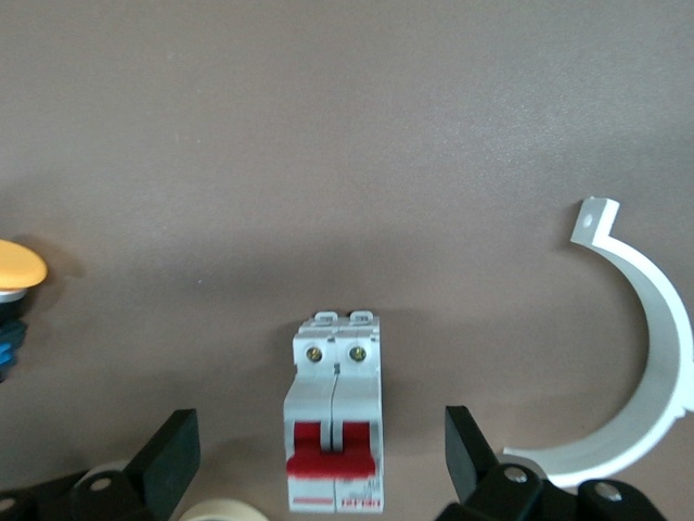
**Question:** Is the circuit breaker seen at [335, 414] less than 3 cm from where the fingers end?
**Answer:** yes

